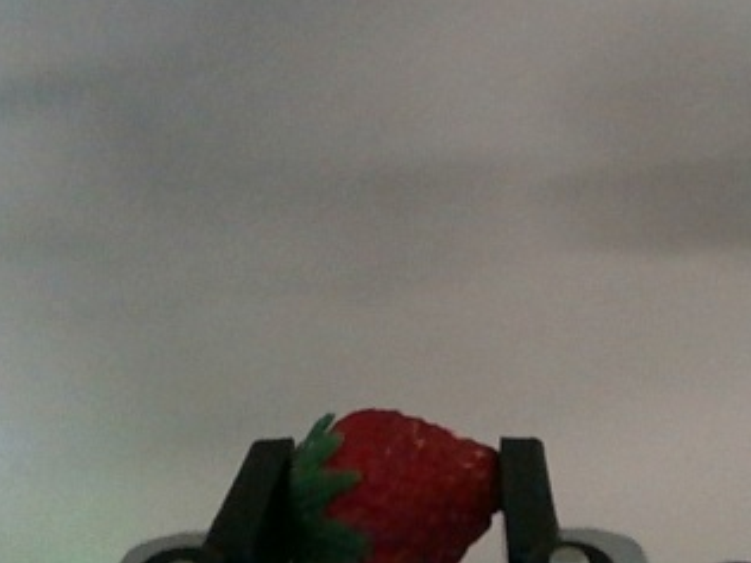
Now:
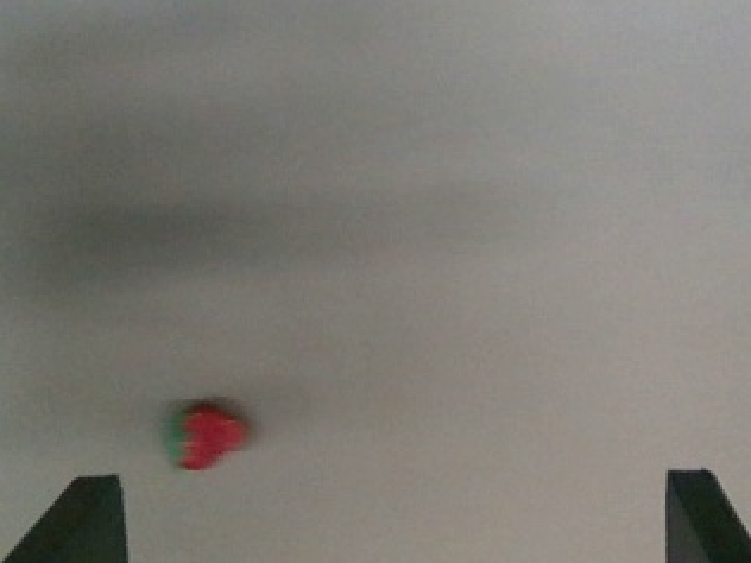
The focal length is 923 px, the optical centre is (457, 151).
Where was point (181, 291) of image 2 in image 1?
[233, 201]
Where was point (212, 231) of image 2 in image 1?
[262, 92]
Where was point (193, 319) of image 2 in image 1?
[266, 244]
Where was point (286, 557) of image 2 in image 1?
[485, 549]
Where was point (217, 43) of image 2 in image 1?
out of view
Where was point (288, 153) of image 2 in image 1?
out of view
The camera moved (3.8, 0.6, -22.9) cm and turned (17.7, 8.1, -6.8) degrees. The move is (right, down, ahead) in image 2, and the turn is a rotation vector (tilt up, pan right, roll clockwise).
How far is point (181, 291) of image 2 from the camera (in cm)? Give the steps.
In image 1: (233, 201)
Lens distortion: small
Corrected for the turn = (233, 201) rotated by (-17.7, -8.1, 6.8) degrees = (45, 472)
Disparity in y = 472 - 291 = 181 px
Pixels from centre = 472 - 151 = 321 px
Depth = (focal length * move down - pixels from centre * move ahead) / disparity = (923 * 0.6 - 321 * (-22.9)) / 181 = (553.8 - (-7350.9)) / 181 = 7904.7 / 181 = 43.7 cm
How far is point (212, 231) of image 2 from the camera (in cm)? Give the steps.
In image 1: (262, 92)
Lens distortion: small
Corrected for the turn = (262, 92) rotated by (-17.7, -8.1, 6.8) degrees = (104, 352)
Disparity in y = 352 - 231 = 121 px
Pixels from centre = 352 - 151 = 201 px
Depth = (focal length * move down - pixels from centre * move ahead) / disparity = (923 * 0.6 - 201 * (-22.9)) / 121 = (553.8 - (-4602.9)) / 121 = 5156.7 / 121 = 42.6 cm
